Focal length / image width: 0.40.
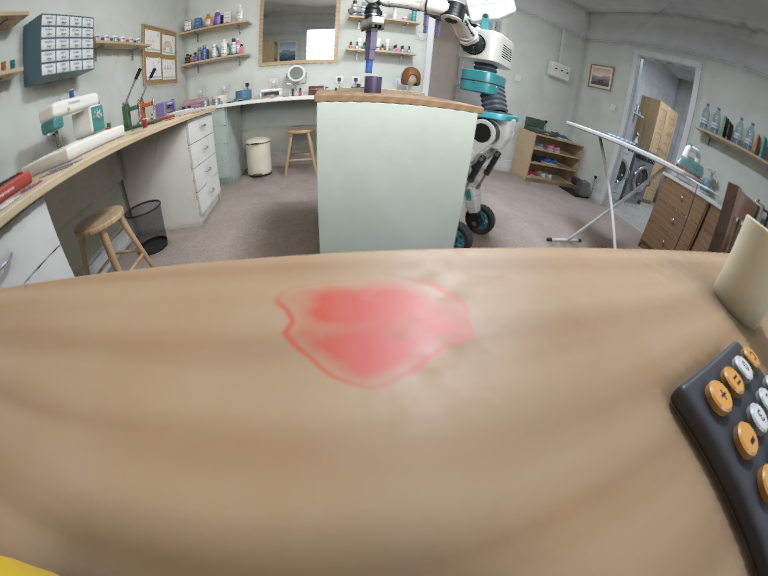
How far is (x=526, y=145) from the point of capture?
10.380 feet

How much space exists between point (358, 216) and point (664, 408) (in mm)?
1017

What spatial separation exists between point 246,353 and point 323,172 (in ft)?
2.96

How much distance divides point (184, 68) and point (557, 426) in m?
3.73

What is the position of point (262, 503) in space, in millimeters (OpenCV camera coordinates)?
(-37, 66, 73)

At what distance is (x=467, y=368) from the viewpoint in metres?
0.12

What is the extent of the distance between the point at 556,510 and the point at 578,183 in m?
4.11

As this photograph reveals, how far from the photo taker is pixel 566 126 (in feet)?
10.82

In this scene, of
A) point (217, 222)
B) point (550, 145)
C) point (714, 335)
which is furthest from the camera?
point (550, 145)

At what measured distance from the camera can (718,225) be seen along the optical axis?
417 millimetres

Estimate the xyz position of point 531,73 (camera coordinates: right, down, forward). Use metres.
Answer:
(1.797, -2.614, 2.807)

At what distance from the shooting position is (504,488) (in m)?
0.08

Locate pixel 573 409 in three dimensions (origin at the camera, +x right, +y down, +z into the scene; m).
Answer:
(0.080, 0.051, 0.106)

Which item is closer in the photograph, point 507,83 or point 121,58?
point 121,58

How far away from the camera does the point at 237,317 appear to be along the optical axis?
137 millimetres

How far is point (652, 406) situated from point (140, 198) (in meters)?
2.47

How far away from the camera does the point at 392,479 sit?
0.278ft

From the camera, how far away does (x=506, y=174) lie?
346.7 cm

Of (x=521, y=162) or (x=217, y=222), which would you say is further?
(x=521, y=162)

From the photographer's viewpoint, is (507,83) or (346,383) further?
(507,83)

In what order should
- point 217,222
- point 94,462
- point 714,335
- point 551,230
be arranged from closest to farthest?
point 94,462, point 714,335, point 217,222, point 551,230

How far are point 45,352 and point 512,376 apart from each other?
0.816 ft

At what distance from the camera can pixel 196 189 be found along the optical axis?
1717mm
